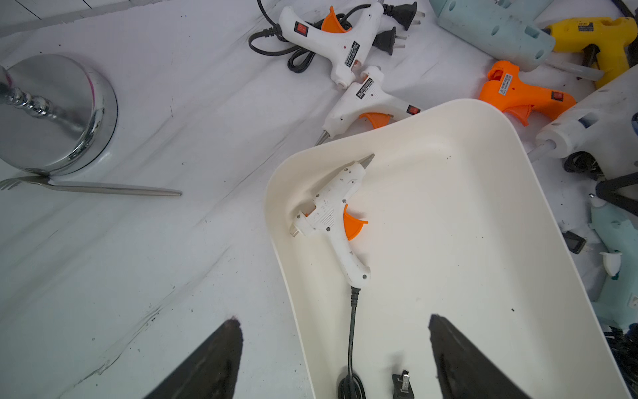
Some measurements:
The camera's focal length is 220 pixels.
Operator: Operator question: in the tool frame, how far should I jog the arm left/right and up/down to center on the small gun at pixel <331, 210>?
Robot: 0.4 cm to the right, 3.5 cm down.
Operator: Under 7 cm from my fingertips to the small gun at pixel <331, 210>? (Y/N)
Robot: N.
